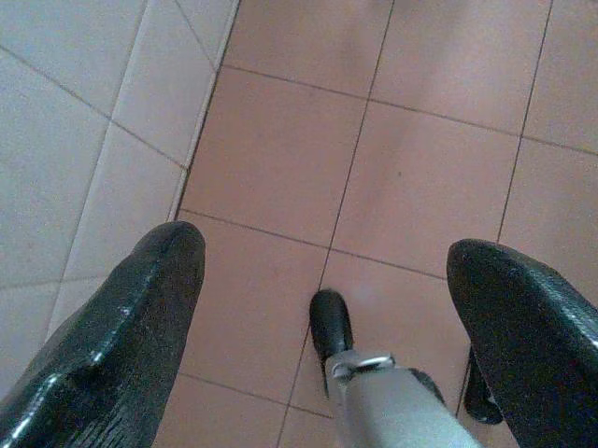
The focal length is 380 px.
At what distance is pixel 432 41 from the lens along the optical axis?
72.5cm

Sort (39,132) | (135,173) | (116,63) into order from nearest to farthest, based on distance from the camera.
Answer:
1. (39,132)
2. (116,63)
3. (135,173)

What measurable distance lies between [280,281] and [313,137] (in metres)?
0.27

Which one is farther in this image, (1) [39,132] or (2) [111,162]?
(2) [111,162]

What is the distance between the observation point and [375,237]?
2.281ft

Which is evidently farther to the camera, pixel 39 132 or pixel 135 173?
pixel 135 173

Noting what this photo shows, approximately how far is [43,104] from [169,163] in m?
0.30

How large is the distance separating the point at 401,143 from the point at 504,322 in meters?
0.67

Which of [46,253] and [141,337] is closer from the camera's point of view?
[141,337]

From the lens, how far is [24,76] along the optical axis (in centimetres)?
30.7

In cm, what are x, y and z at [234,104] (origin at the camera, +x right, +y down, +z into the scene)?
(-13.3, -22.8, 72.4)

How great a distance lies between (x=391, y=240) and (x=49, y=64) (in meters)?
0.55

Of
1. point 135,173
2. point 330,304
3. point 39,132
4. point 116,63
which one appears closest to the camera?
point 39,132

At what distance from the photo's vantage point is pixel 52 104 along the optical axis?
343 mm

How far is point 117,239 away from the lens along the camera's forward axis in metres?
0.51

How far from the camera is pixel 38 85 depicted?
0.32 meters

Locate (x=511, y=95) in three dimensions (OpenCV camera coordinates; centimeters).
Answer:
(39.0, -24.1, 71.3)

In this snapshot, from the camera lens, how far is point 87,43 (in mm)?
366

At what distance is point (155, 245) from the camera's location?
0.263 ft

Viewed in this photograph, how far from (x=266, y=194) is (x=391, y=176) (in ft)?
0.76

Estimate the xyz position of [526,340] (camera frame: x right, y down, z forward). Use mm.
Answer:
(41, 22, 71)

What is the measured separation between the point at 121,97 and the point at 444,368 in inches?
25.72

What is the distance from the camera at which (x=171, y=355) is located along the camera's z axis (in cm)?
7.9
